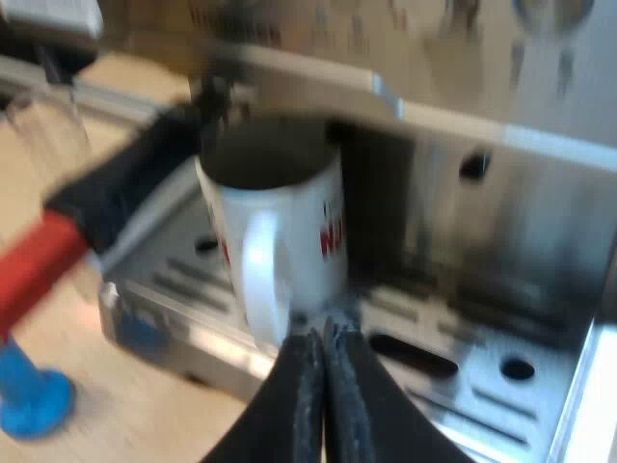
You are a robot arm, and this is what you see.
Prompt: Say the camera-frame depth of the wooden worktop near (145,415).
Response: Roughly 41.2 centimeters.

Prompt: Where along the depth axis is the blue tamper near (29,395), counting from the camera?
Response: Roughly 38.3 centimeters.

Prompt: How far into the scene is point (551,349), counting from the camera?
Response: Roughly 34.7 centimeters.

